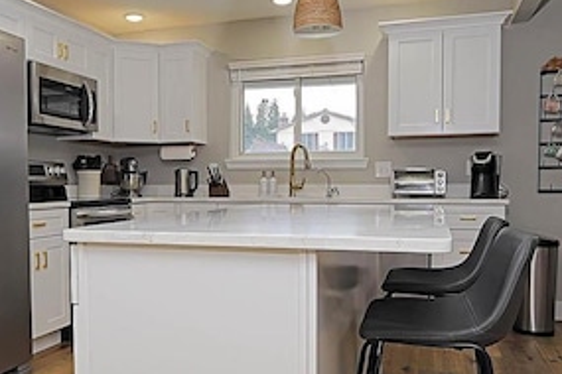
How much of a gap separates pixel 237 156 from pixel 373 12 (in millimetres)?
1637

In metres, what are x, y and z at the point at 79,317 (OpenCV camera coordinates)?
(-0.56, 0.36, 1.65)

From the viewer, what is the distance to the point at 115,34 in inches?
227

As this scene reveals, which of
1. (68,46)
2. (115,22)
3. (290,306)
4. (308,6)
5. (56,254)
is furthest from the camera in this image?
(115,22)

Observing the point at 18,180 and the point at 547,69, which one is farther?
the point at 547,69

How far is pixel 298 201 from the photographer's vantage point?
4.69m

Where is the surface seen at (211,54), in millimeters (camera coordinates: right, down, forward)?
(-622, -1164, 5426)

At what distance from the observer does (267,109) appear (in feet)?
17.7

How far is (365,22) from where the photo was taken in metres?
5.15

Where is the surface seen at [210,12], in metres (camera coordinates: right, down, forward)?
(-0.61, -1.45, 5.17)

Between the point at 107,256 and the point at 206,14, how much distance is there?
396 cm

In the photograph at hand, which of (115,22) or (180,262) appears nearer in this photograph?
(180,262)

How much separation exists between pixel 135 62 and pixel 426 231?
403cm

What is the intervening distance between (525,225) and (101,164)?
346cm

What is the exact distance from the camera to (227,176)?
543 centimetres

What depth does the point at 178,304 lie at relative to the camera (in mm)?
1563

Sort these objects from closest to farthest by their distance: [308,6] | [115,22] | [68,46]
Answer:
[308,6] → [68,46] → [115,22]

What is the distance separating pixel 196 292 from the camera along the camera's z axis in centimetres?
155

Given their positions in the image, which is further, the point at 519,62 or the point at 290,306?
the point at 519,62

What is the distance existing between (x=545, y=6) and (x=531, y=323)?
237 cm

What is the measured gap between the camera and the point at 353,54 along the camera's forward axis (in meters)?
5.16

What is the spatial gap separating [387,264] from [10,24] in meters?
2.86

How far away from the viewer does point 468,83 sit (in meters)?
4.66
